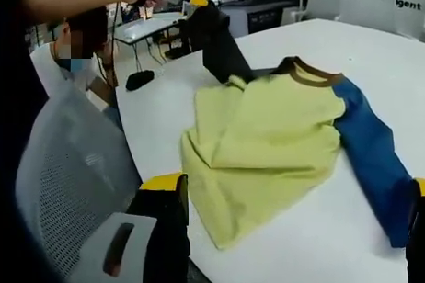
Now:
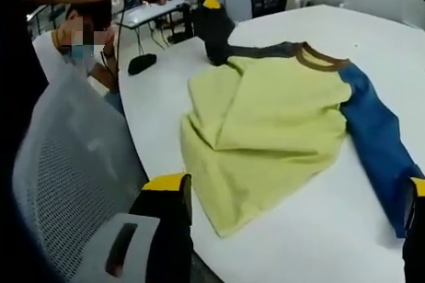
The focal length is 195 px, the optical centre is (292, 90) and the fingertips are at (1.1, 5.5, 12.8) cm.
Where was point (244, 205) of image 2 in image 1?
[242, 219]
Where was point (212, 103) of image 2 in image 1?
[209, 121]
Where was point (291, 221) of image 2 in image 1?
[287, 234]
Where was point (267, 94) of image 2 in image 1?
[263, 111]
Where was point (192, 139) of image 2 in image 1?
[191, 155]
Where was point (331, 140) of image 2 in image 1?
[326, 154]
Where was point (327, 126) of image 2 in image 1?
[322, 141]
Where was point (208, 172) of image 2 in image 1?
[206, 187]
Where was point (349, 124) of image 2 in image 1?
[343, 138]
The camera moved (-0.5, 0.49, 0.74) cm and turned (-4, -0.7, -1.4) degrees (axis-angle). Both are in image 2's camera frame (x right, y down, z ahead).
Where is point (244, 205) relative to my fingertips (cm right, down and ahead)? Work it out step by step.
In image 1: (242, 219)
Lens distortion: too large to triangulate
Depth ≈ 17.3 cm
Right of the camera ≈ -5.0 cm
Down from the camera ≈ 12.0 cm
From the fingertips = (right, down, depth) - fingertips = (-5.0, 12.0, 17.3) - (1.1, 5.5, 12.8) = (-6.1, 6.5, 4.5) cm
Would the fingertips close on that exact spot? no
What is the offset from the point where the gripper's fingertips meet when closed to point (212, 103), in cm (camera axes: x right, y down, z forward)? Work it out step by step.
In image 1: (209, 121)
Lens distortion: small
With the camera's turn undone = (209, 121) rotated by (4, 0.7, 1.4) degrees = (212, 105)
Shift in y = 105 - 103 = 2 px, too small to triangulate
Depth ≈ 30.6 cm
Right of the camera ≈ -13.5 cm
Down from the camera ≈ 2.2 cm
From the fingertips = (right, down, depth) - fingertips = (-13.5, 2.2, 30.6) - (1.1, 5.5, 12.8) = (-14.6, -3.3, 17.8) cm
Would the fingertips close on that exact spot? no
